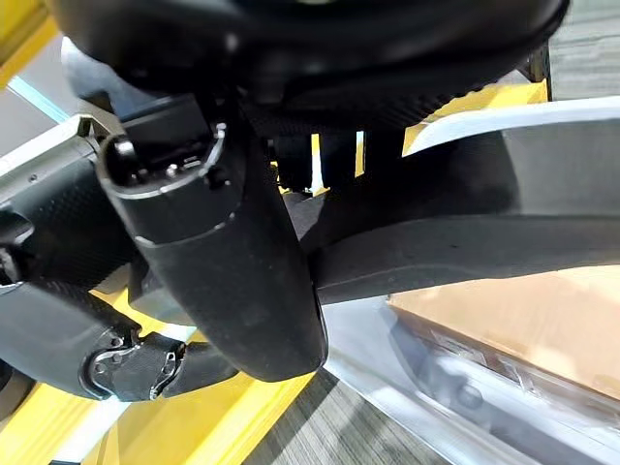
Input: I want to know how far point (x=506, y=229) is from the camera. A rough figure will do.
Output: about 3 in
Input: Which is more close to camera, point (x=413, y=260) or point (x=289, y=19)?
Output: point (x=289, y=19)
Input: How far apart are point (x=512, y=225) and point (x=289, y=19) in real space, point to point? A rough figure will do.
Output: about 3 in
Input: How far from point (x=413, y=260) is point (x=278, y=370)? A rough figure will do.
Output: about 2 in
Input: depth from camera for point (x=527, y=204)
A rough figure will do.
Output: about 3 in
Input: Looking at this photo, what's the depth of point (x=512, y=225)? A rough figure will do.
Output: about 3 in
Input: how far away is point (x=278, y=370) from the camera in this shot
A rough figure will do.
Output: about 3 in
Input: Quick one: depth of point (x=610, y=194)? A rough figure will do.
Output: about 3 in
